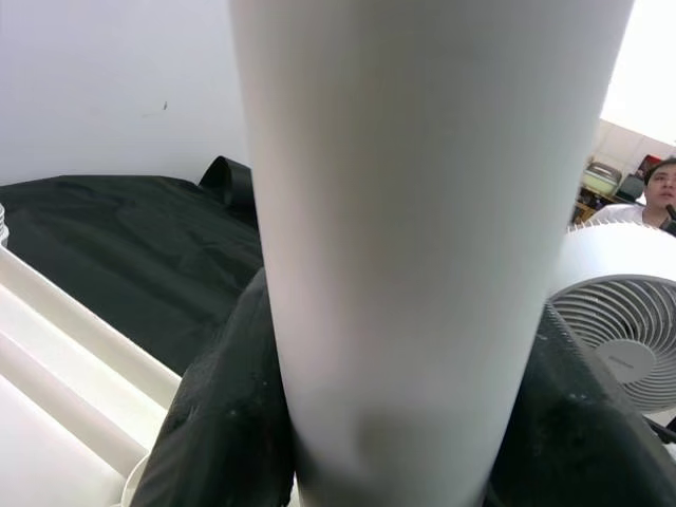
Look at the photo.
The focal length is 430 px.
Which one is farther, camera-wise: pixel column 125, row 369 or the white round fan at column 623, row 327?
The white round fan at column 623, row 327 sits farther back.

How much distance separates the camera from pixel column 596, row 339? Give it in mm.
Looks like 393 mm.

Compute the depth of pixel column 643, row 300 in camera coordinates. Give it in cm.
Depth: 35.8 cm.

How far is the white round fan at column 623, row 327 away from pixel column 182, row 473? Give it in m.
About 0.422 m.

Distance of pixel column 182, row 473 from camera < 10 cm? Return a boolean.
True

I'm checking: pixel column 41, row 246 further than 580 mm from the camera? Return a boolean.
False

